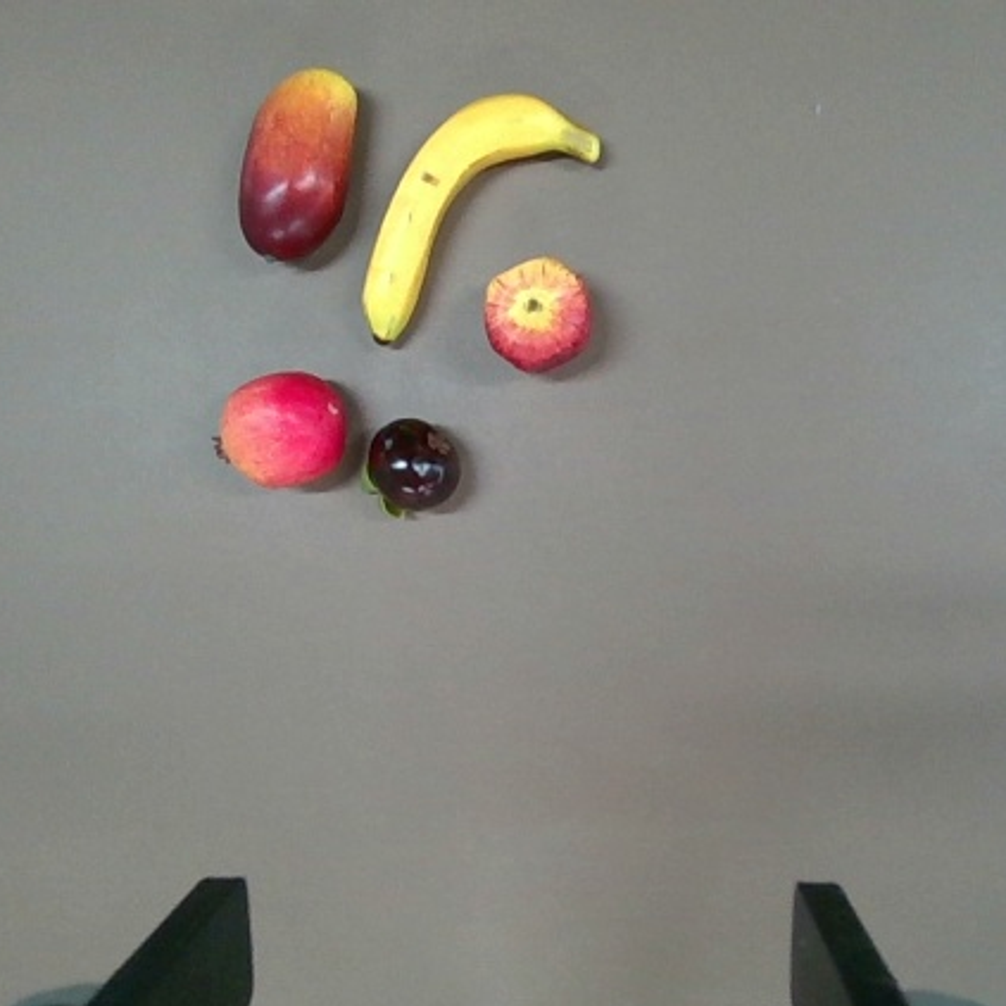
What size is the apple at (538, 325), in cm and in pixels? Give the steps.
Physical span ~ 6.8 cm
Opposite edges: (538, 258), (538, 372)
Apparent span = 372 - 258 = 114 px
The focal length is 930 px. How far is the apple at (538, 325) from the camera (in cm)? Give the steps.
Depth = focal length * physical span / apparent span = 930 * 6.8 / 114 = 55.5 cm
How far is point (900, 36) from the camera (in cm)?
59.0
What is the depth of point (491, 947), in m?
0.68
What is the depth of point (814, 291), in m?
0.61
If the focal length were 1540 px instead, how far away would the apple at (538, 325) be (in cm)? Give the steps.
Depth = focal length * physical span / apparent span = 1540 * 6.8 / 114 = 91.9 cm
